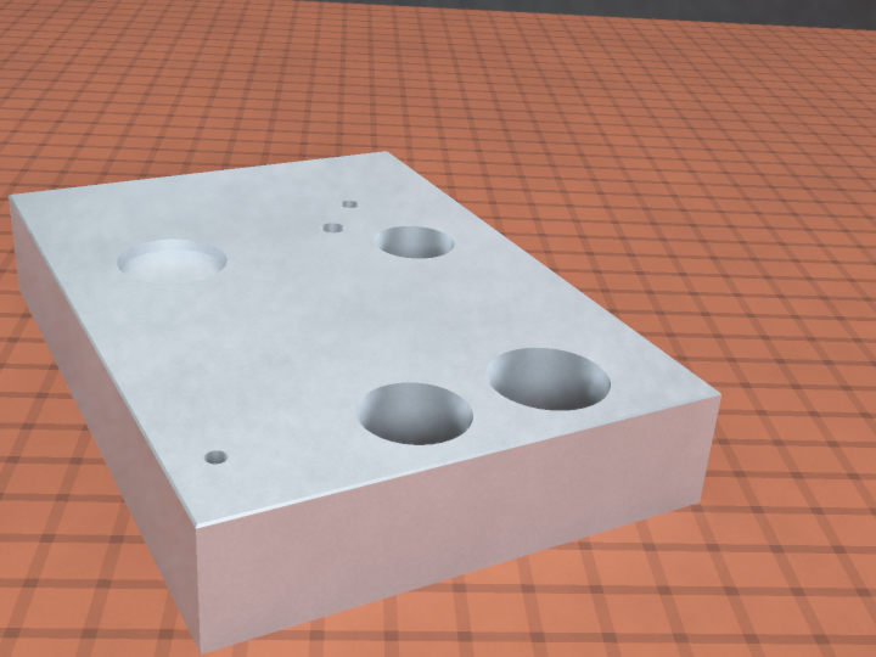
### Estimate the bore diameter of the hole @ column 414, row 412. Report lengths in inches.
1.0

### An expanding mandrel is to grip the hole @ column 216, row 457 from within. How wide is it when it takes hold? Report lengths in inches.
0.2

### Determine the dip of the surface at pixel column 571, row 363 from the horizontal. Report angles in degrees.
90

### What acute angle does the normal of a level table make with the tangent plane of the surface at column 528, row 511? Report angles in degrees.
0

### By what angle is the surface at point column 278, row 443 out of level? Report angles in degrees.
0

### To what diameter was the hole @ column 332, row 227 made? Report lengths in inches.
0.3

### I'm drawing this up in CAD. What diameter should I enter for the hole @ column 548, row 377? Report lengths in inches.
1.2

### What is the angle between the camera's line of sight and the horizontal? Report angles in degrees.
28

